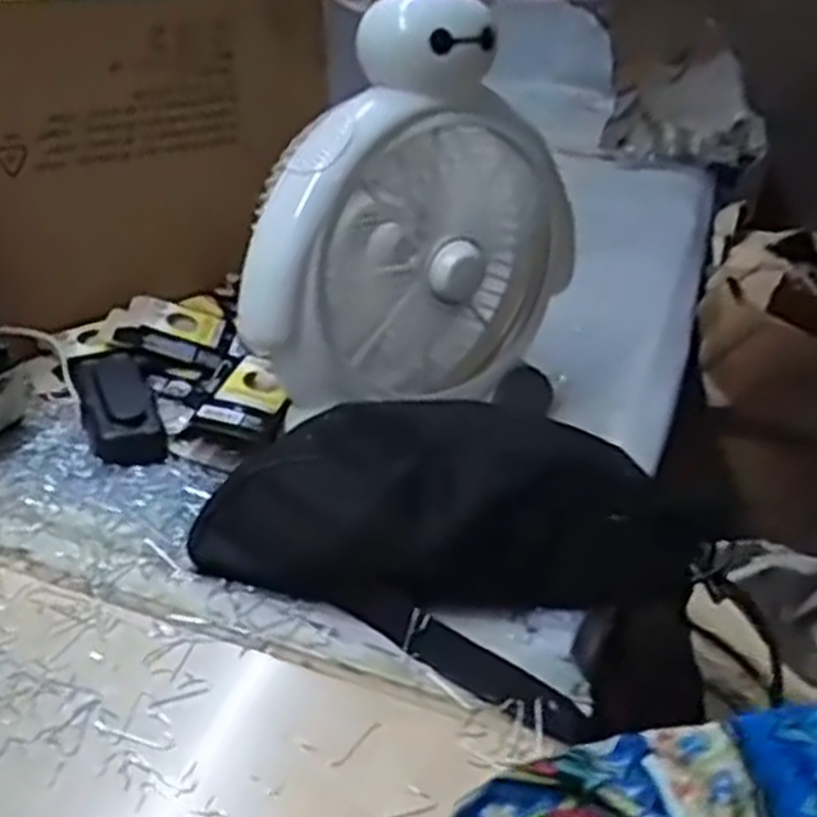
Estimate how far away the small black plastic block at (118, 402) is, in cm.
68.6
